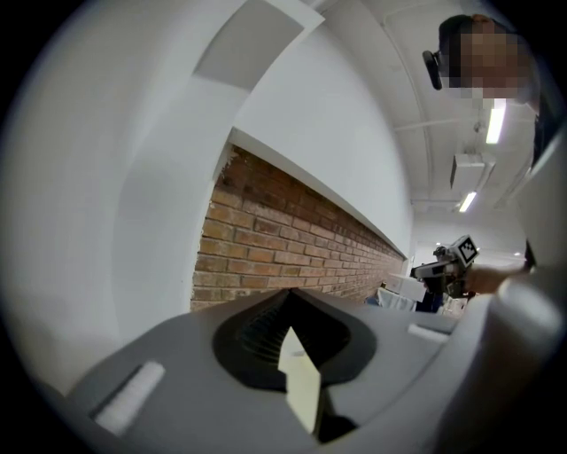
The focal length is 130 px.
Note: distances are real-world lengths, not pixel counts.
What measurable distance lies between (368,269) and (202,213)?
5.193 feet

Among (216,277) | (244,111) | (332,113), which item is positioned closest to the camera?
(244,111)

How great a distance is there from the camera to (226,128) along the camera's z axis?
0.832ft

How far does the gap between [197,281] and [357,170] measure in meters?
0.893

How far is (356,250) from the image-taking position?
1.037 m

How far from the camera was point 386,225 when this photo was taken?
110.2 centimetres

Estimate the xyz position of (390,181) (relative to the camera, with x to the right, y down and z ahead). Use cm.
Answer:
(105.2, -44.7, 112.0)

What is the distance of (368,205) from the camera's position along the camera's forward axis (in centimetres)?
77.7

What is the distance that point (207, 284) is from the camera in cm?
40.3

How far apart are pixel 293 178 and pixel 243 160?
0.787 feet

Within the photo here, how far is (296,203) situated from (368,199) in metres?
0.513

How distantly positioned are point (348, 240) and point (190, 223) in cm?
96.9

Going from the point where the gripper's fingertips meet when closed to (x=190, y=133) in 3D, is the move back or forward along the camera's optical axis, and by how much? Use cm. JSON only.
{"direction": "forward", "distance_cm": 8.4}

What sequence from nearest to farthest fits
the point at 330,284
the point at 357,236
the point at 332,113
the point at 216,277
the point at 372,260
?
1. the point at 216,277
2. the point at 332,113
3. the point at 330,284
4. the point at 357,236
5. the point at 372,260

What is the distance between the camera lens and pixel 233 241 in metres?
0.454

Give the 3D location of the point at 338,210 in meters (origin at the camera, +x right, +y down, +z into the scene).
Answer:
(0.335, -0.094, 0.825)

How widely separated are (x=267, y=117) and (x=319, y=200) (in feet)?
1.579

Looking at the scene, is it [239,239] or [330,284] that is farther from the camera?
[330,284]

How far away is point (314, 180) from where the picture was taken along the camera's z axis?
1.611 feet

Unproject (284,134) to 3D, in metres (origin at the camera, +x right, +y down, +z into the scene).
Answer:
(-0.007, -0.282, 0.366)

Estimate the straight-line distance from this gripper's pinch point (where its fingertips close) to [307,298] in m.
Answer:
0.020

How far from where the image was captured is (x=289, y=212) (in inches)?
23.25

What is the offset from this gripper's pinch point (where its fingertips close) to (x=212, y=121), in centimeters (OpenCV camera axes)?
(-16.5, -27.0, 10.5)

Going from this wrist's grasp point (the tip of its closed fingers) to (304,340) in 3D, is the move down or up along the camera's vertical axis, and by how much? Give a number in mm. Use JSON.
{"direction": "down", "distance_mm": 35}

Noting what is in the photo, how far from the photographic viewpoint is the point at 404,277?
4.832 feet

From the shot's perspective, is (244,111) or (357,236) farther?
(357,236)

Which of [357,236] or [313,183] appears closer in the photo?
[313,183]
